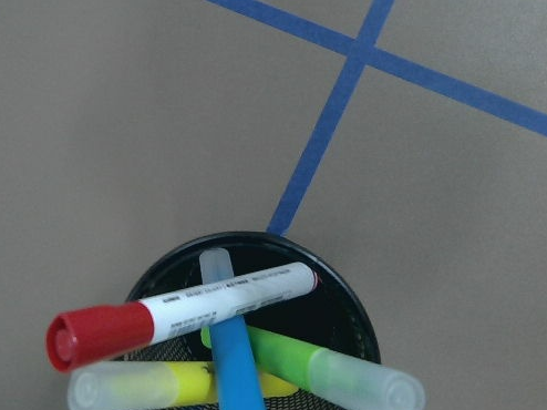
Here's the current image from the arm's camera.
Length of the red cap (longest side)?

~1.1 inches

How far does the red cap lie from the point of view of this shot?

~4.9 inches

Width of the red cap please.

~0.5 inches

